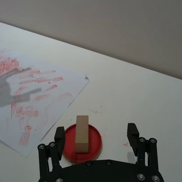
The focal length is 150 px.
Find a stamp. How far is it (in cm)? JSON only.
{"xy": [82, 133], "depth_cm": 21.2}
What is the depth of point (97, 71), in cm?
36.7
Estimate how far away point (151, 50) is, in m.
0.35
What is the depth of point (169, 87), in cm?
32.4
